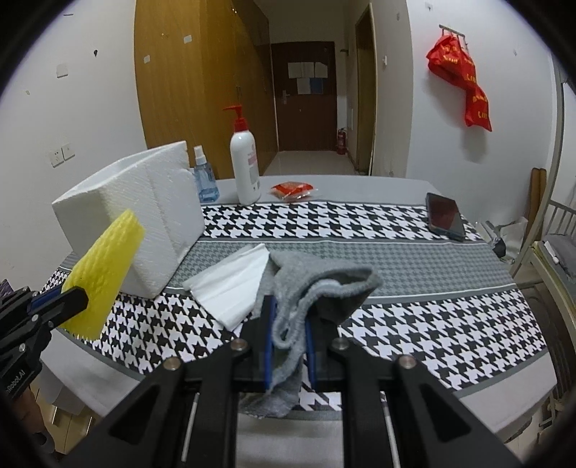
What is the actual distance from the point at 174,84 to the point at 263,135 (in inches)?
68.06

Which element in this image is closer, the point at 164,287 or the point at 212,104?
the point at 164,287

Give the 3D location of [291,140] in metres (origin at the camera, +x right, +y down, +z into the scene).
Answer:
(0.050, -1.850, 3.588)

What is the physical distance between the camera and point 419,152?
1090 millimetres

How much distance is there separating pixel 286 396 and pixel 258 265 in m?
0.20

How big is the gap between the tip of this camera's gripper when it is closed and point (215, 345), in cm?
12.1

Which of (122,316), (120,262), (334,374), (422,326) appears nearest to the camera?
(334,374)

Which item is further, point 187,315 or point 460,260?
point 460,260

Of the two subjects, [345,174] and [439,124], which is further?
[345,174]

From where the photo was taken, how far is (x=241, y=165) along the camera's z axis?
1.258 feet

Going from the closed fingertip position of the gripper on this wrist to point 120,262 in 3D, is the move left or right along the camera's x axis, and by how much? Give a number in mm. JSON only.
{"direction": "left", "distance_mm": 120}

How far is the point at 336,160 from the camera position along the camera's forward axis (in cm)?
316.0

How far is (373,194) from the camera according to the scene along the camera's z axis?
44.8 cm

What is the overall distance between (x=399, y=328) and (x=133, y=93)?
1922 millimetres

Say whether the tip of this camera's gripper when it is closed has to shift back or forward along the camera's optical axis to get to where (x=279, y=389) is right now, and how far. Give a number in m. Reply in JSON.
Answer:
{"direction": "back", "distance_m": 0.035}

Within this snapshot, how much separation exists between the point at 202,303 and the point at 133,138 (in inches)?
63.97

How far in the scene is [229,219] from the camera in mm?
397

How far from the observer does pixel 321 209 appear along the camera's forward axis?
0.40 m

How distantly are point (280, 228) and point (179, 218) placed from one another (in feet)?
0.53

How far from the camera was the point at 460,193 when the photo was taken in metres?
1.18

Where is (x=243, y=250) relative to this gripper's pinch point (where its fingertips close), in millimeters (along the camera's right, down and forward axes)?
(-61, -30, 162)

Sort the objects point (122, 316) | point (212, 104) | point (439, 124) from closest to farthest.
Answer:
point (122, 316), point (439, 124), point (212, 104)

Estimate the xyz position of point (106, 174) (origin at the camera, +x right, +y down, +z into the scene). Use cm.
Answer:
(-31.8, -12.3, 27.1)

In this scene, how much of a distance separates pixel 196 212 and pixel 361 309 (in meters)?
0.28

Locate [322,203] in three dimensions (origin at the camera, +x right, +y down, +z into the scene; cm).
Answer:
(6.6, -7.9, 41.6)

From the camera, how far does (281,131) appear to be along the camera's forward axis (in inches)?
138.05

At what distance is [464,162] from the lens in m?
1.04
